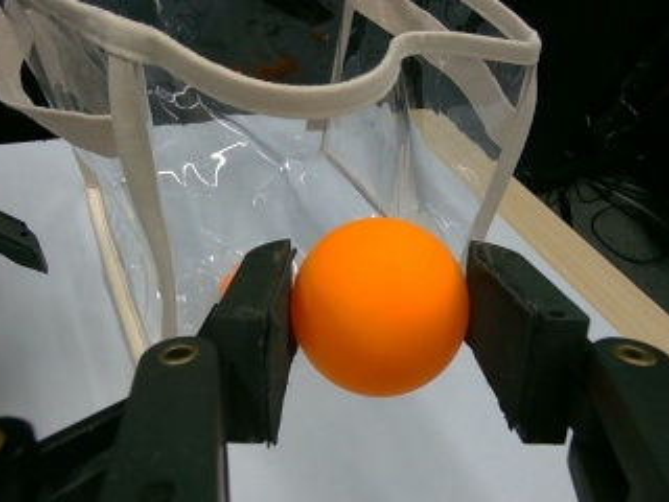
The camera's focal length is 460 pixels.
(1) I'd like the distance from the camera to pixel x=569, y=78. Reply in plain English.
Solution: The z-distance from the camera to pixel x=569, y=78 is 1.346 m.
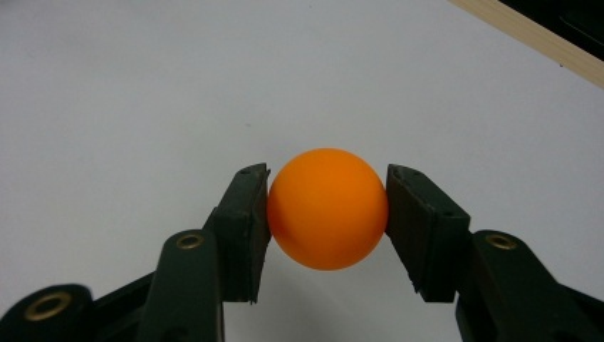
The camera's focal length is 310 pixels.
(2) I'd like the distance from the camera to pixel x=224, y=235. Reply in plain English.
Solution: The z-distance from the camera to pixel x=224, y=235 is 0.071 m.
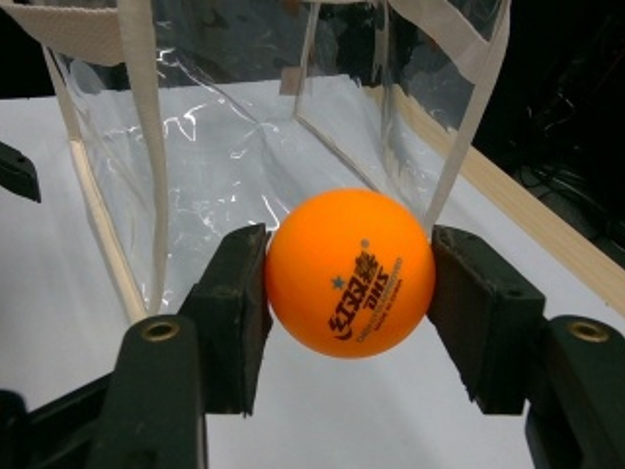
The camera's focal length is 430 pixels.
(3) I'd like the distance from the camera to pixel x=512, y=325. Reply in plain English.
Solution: The z-distance from the camera to pixel x=512, y=325 is 0.070 m.
